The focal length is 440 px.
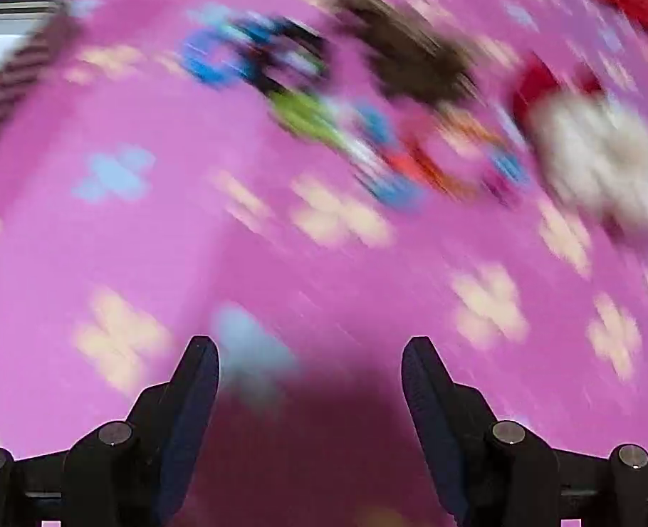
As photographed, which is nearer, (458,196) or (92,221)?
(92,221)

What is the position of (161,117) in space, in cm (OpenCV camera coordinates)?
(-9.2, -8.2, 22.8)

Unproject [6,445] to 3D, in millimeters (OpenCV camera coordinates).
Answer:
(-128, 78, 134)

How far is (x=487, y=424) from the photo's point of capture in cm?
8.1

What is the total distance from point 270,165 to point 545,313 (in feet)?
0.526

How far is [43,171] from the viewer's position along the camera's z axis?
20.0 centimetres

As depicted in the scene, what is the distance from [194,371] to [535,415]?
0.154m

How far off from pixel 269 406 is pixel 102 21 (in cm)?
30.4

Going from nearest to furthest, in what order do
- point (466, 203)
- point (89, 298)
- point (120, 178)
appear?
point (89, 298) → point (120, 178) → point (466, 203)

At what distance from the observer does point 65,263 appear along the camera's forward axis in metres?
0.177

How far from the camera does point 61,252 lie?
0.180 meters

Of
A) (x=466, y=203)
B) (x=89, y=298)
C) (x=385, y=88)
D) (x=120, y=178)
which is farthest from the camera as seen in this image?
(x=385, y=88)

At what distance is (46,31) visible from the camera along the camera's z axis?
218mm

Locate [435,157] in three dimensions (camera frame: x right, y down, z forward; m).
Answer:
(0.064, -0.060, 0.242)

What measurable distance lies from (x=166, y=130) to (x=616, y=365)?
27.6 cm

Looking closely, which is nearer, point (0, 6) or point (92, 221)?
point (92, 221)

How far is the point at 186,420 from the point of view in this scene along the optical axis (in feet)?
0.280

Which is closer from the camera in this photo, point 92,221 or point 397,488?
point 397,488

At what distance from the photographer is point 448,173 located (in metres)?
0.237

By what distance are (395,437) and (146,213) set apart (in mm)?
150

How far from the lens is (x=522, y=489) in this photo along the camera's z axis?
0.061 m

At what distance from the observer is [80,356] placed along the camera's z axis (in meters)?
0.159

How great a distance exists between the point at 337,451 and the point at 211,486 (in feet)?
0.163
